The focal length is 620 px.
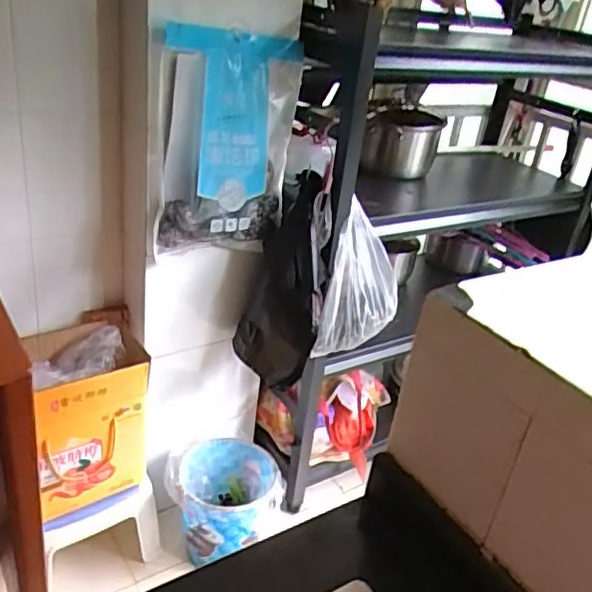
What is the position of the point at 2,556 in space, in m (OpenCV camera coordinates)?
(-0.621, 0.551, 1.314)

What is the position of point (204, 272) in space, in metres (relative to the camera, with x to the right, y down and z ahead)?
(-0.191, -0.049, 1.299)

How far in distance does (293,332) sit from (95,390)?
0.410m

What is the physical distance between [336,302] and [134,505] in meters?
0.615

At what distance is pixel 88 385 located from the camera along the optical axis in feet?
3.741

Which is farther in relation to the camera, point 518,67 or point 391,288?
point 518,67

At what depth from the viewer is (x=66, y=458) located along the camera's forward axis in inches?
46.82

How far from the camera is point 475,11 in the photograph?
1.836 metres

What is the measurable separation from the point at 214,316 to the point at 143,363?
0.739 feet

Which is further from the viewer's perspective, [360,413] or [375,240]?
[360,413]

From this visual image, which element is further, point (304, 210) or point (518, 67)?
point (518, 67)

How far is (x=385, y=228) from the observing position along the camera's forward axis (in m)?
1.342

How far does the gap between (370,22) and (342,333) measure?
1.961 ft

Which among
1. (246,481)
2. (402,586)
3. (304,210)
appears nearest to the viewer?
(402,586)

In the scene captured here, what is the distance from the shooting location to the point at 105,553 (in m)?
1.353

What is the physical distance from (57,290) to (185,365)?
32.9 centimetres

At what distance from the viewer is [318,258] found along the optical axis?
1.269 meters

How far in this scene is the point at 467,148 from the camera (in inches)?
81.79

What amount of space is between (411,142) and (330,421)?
0.729 meters

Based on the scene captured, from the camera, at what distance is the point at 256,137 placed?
1249 mm

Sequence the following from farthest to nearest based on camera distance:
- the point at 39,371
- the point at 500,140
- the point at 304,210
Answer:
the point at 500,140 > the point at 304,210 > the point at 39,371

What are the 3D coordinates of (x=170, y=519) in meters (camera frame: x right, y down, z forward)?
(-0.318, 0.566, 1.572)

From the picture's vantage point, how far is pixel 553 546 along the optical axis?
1.733 ft
